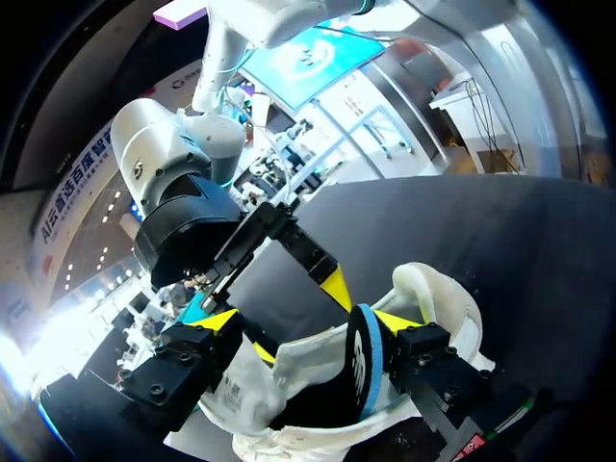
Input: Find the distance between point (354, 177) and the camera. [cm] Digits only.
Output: 308.0
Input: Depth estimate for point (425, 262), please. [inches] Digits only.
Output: 9.0
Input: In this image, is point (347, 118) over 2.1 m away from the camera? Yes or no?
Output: yes
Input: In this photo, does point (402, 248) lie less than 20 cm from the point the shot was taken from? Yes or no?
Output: no
